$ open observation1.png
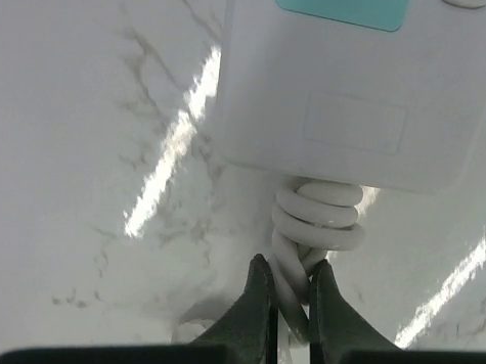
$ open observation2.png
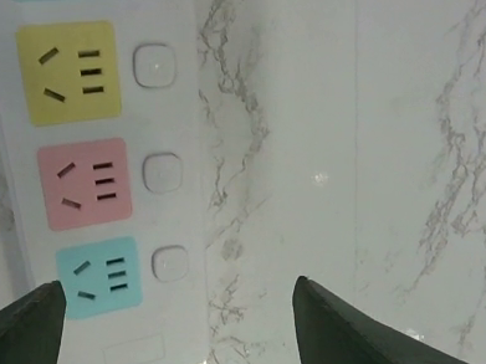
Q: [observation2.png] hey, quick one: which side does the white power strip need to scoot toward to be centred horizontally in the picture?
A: right
